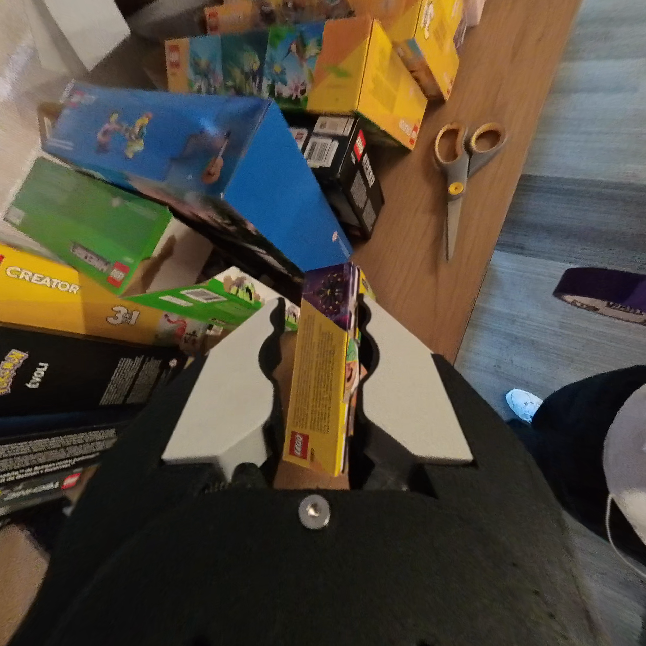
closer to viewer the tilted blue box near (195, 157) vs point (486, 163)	the tilted blue box near (195, 157)
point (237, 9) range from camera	299 mm
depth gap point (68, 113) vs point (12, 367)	42 mm
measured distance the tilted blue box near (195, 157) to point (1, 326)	204 mm
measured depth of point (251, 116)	178 mm
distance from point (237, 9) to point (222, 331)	384 mm
